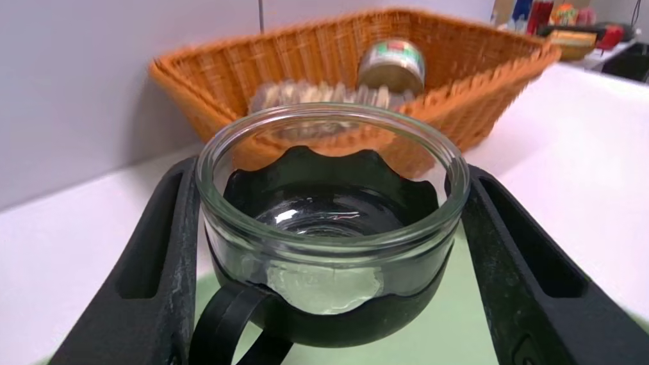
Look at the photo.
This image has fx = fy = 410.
Q: The spot at [541, 316] is how far from the camera, in centimeters? Leave out the unit.
A: 7.9
Q: How far does the camera sit from the spot at [575, 225], in centimeters? Leave out the unit.
A: 30.6
Q: How far from the spot at [576, 349] is the spot at [575, 225], in centimeters? Leave out the unit.
A: 27.2
Q: As seen in the photo, which lies farther from the camera: the spot at [576, 349] or the spot at [11, 52]?
A: spot at [11, 52]
Q: The spot at [67, 22]: more than 20 cm from the lens or not?
A: yes
Q: Quick sanity check: the spot at [448, 121] more than 60 cm out from the camera?
A: no
